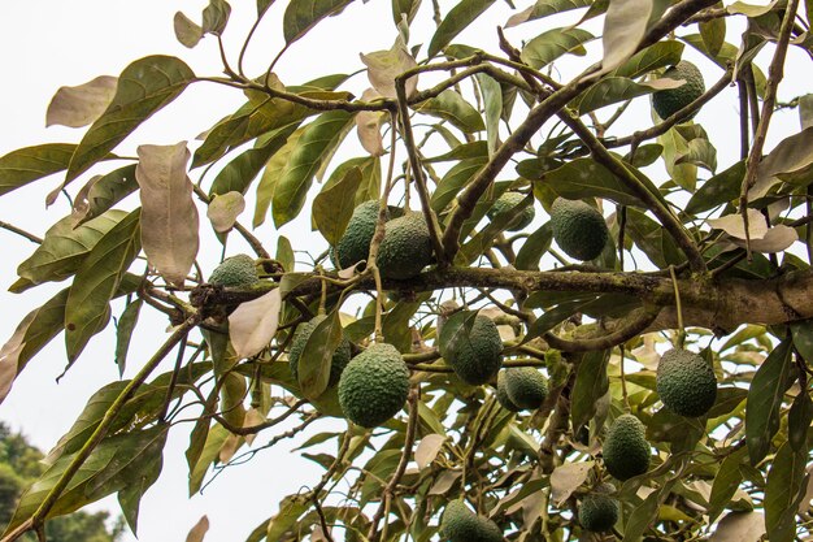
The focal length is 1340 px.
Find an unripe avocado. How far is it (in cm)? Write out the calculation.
Pixel: (374, 386)
Edges: (357, 424), (392, 346)
Size in pixels = √((392 − 357)² + (424 − 346)²) = 85 px
Actual size ≈ 8.6 cm
Distance from the camera = focal length × actual size ÷ size in pixels = 1340 × 8.6 ÷ 85 = 135.6 cm
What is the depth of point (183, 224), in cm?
133.6
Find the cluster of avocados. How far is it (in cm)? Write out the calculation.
Pixel: (394, 245)
Edges: (342, 235), (431, 247)
Size in pixels = √((431 − 342)² + (247 − 235)²) = 90 px
Actual size ≈ 9.6 cm
Distance from the camera = focal length × actual size ÷ size in pixels = 1340 × 9.6 ÷ 90 = 142.9 cm
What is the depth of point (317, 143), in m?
1.649
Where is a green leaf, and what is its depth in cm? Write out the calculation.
Pixel: (99, 282)
Edges: (69, 361), (137, 209)
Size in pixels = √((137 − 69)² + (361 − 209)²) = 167 px
Actual size ≈ 17.9 cm
Distance from the camera = focal length × actual size ÷ size in pixels = 1340 × 17.9 ÷ 167 = 143.6 cm
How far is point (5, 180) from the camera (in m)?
1.404
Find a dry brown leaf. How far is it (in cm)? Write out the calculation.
Pixel: (168, 211)
Edges: (160, 146), (175, 285)
Size in pixels = √((175 − 160)² + (285 − 146)²) = 140 px
Actual size ≈ 14.0 cm
Distance from the camera = focal length × actual size ÷ size in pixels = 1340 × 14.0 ÷ 140 = 134.0 cm
